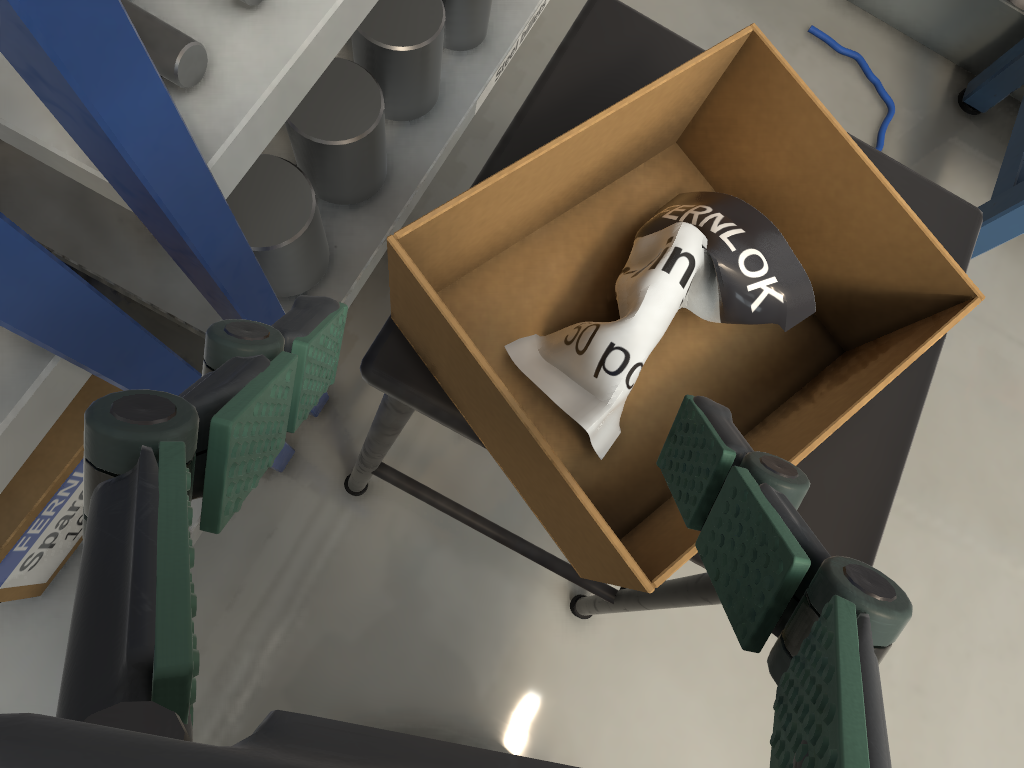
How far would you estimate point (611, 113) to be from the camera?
0.265 meters

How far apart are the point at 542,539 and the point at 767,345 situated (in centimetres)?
58.3

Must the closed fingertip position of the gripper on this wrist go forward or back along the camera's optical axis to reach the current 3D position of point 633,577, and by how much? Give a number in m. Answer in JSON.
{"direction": "forward", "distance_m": 0.055}

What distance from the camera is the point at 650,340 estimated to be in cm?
27.5

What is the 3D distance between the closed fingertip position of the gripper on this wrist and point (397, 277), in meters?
0.110

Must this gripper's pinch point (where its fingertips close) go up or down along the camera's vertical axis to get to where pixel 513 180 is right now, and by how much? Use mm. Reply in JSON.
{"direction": "up", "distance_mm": 90}

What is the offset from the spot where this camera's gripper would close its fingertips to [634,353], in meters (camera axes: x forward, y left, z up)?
(0.102, -0.053, 0.020)

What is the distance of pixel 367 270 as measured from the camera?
2.380 ft

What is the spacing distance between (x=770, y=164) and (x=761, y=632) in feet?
0.885

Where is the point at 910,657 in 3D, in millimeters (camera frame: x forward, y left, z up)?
(920, -579, -398)

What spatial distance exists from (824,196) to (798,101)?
0.155 feet

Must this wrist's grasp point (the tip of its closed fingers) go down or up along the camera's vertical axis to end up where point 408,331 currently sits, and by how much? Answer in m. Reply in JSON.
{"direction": "up", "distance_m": 0.032}

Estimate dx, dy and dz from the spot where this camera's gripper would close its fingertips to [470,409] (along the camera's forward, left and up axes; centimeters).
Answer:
(11.9, 1.8, -0.5)

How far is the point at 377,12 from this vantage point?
654mm

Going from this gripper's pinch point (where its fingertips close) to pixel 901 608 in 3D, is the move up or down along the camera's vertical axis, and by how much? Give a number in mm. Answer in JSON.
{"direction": "down", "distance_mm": 32}

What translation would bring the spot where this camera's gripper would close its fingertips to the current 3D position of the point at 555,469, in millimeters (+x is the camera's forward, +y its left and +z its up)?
(57, -16, -24)

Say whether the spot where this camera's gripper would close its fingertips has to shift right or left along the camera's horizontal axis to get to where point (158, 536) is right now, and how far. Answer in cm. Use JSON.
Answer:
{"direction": "left", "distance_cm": 4.4}

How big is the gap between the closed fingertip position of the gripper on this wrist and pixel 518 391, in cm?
15.0

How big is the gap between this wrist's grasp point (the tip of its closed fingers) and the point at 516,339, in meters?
0.159

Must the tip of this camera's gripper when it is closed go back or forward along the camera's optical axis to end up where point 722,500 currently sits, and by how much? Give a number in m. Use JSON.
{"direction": "back", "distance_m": 0.022}
